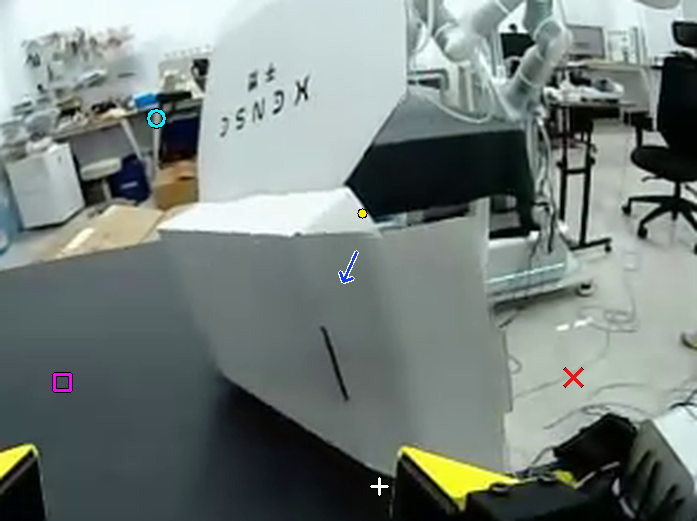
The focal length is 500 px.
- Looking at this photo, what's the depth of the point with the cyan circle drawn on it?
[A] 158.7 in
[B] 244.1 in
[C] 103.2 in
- A
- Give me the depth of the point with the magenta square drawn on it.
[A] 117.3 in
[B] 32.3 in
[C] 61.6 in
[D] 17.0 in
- D
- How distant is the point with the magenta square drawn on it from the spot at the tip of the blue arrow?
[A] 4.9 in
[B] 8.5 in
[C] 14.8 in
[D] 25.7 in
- C
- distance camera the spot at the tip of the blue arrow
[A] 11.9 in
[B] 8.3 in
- B
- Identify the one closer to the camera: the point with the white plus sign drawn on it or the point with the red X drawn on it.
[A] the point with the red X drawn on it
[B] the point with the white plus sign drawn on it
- B
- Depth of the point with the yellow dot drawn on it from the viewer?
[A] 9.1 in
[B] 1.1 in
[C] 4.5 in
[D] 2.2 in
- A
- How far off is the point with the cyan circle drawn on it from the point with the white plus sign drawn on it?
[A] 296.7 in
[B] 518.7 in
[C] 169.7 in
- C
